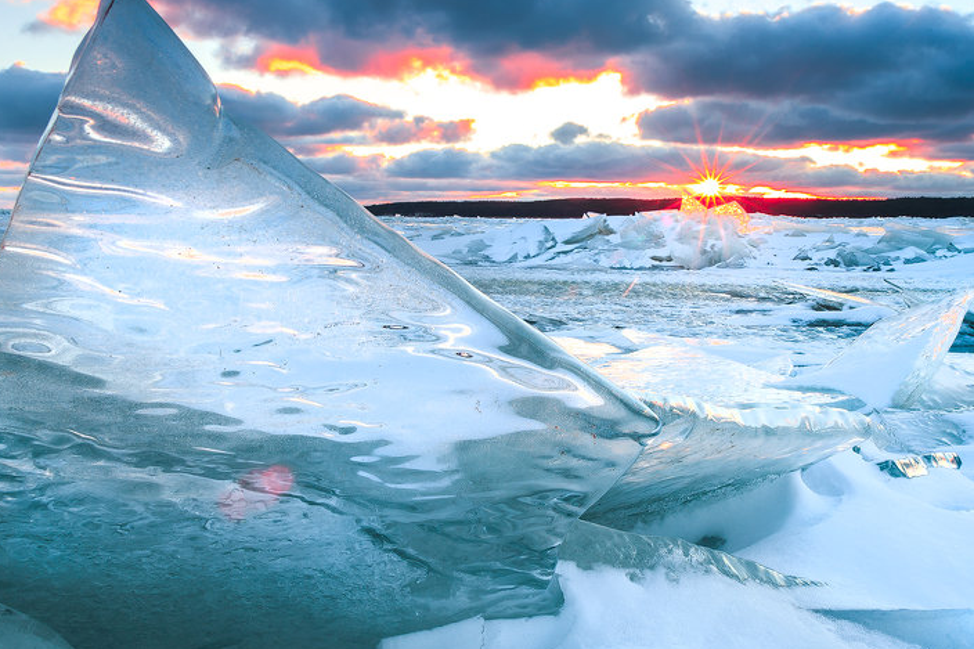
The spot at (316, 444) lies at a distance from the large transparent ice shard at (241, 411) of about 3.7 in.
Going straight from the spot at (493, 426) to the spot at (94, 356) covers 18.2 in.
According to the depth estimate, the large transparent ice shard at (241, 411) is 42.3 in from the camera.
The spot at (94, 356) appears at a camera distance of 41.2 in.
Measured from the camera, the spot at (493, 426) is 44.6 in away.
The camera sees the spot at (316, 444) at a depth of 43.0 in.
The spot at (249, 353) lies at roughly 42.9 in from the camera.
